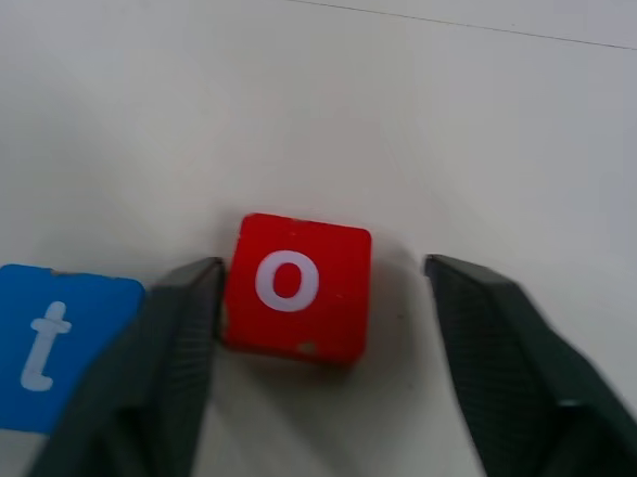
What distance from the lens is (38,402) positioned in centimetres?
7.7

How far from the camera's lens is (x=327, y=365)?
93 mm

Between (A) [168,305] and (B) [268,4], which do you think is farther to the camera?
(B) [268,4]

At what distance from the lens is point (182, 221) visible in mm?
106

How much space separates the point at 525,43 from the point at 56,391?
17.1 centimetres

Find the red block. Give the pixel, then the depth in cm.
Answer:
[296,285], 9.3 cm

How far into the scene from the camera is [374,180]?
117mm

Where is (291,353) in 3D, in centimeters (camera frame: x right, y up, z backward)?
(-0.6, -2.4, -8.8)

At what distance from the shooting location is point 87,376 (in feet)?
0.21

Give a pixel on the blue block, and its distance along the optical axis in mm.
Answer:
(39, 346), 81 mm

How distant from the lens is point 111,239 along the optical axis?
0.10 metres

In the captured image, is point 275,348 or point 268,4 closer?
point 275,348

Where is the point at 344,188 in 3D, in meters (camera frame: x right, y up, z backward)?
(0.007, 0.013, -0.115)

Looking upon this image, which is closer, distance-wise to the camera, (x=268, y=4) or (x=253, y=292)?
(x=253, y=292)

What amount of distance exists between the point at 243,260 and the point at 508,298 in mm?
53

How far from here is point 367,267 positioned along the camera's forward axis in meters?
0.10

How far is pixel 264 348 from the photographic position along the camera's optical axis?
0.09m

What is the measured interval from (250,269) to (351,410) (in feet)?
0.12

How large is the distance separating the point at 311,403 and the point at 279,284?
0.086 feet
